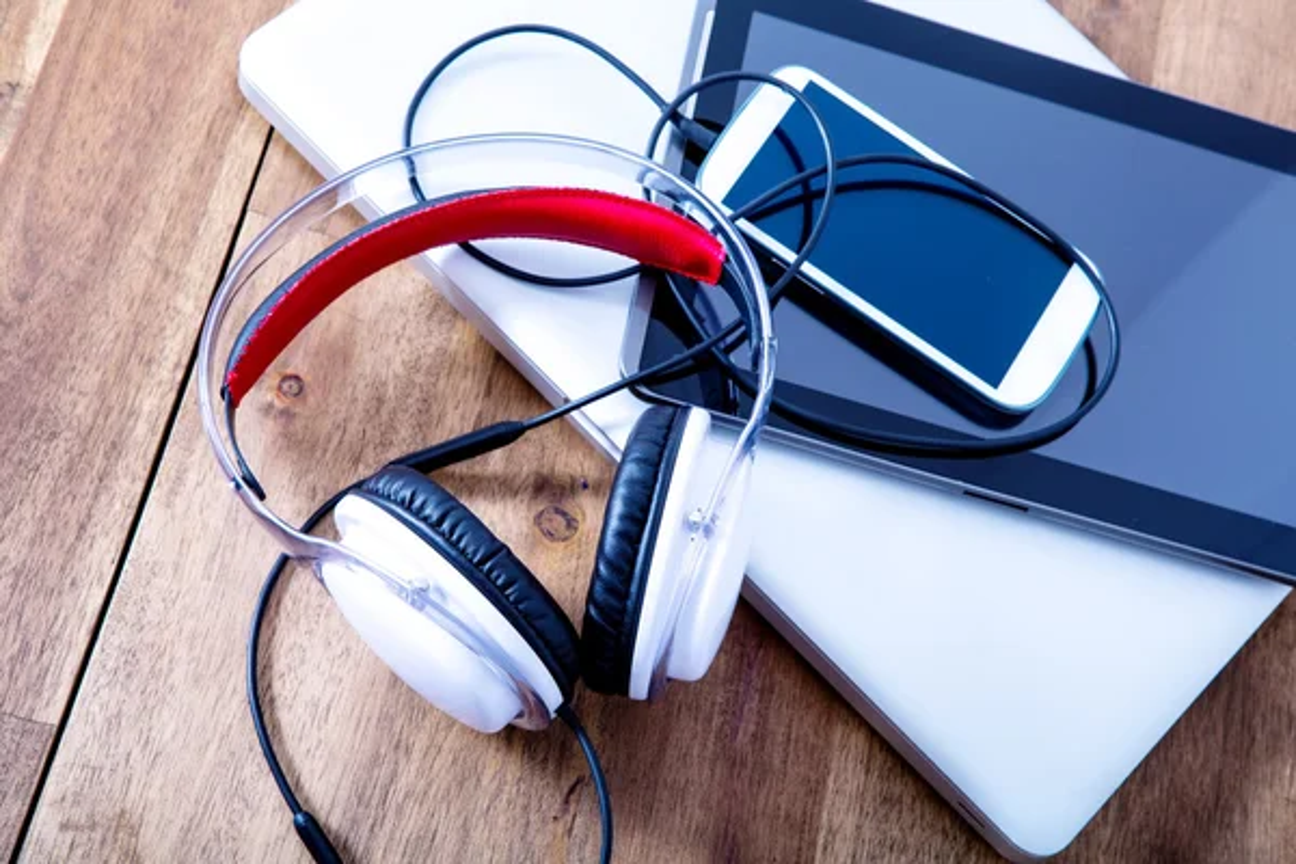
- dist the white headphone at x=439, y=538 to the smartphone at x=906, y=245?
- 205 mm
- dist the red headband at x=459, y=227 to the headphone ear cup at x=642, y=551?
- 125 mm
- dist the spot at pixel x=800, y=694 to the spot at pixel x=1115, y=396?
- 150 mm
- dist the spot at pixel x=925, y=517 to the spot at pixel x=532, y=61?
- 216 mm
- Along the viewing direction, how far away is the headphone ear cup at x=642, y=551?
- 545 mm
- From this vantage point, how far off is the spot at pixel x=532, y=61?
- 652 mm
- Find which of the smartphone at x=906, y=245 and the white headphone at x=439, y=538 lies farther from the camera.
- The smartphone
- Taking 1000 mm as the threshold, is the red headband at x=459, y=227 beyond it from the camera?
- No
